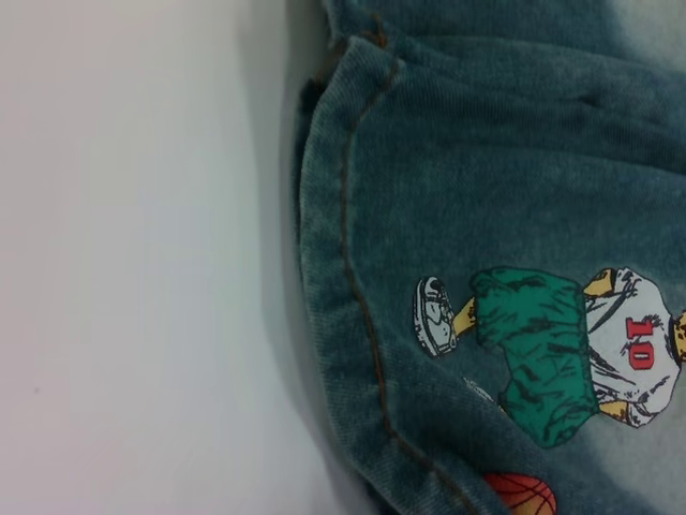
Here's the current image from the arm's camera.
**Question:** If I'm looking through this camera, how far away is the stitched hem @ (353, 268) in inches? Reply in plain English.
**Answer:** Looks like 7.3 in.

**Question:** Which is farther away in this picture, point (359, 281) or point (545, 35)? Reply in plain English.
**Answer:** Point (545, 35) is the farther one.

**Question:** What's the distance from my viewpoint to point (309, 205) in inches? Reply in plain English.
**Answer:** It's about 6.9 in away.

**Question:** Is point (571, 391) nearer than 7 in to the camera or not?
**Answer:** nope

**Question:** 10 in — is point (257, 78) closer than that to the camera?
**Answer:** yep

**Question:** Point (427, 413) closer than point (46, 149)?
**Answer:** nope

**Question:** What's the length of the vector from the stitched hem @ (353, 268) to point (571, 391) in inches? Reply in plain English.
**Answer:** roughly 4.0 in

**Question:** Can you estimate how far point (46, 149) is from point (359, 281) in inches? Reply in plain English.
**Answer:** They're about 3.4 in apart.

